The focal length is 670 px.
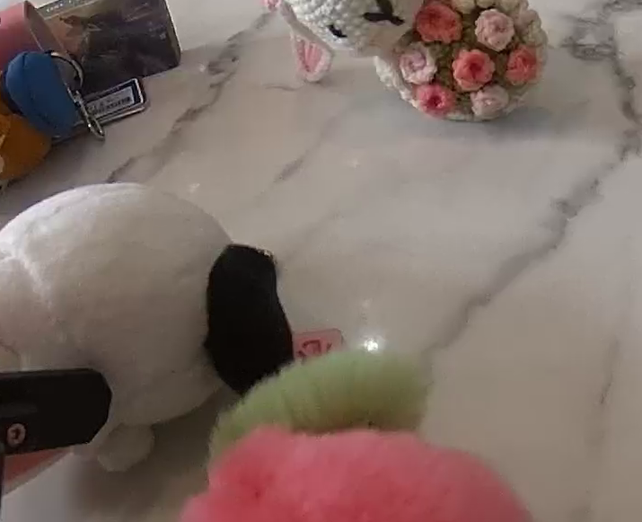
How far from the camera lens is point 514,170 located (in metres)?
0.261

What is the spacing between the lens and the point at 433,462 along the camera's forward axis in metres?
0.107

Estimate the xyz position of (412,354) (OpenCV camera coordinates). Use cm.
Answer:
(2.8, 2.9, 20.7)

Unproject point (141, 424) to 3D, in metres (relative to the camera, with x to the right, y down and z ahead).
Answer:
(-0.051, 0.044, 0.181)

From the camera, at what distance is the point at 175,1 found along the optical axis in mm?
451

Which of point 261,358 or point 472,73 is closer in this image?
point 261,358

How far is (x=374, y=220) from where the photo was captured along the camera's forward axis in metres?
0.251

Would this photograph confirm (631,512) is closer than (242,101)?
Yes

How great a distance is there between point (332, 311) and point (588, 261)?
0.090 m

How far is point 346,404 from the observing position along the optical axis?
130mm

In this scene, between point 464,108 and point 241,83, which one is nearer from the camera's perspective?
point 464,108

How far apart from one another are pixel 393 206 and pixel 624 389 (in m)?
0.111

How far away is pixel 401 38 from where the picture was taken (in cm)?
25.7

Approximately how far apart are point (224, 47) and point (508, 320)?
251 millimetres

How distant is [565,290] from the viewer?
0.703 ft

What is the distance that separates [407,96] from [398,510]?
21.5cm

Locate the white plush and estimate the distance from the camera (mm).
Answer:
(86, 285), 159 mm

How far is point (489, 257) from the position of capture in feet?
0.755
